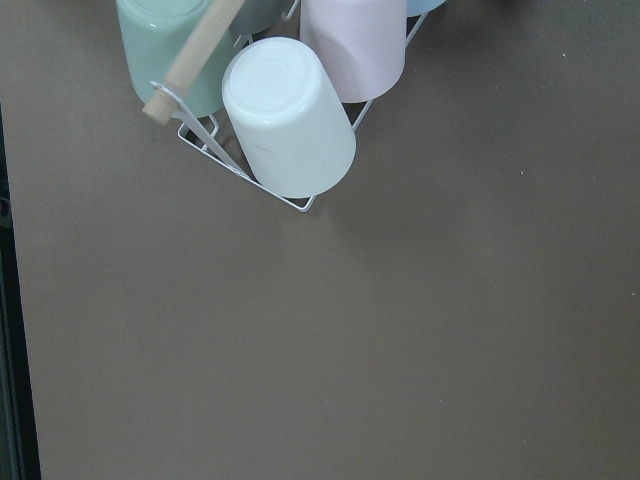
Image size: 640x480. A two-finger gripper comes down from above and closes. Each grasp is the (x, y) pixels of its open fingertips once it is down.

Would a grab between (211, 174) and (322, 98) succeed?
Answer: No

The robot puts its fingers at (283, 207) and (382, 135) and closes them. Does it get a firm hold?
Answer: No

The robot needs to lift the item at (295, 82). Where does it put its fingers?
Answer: [[224, 148], [354, 92]]

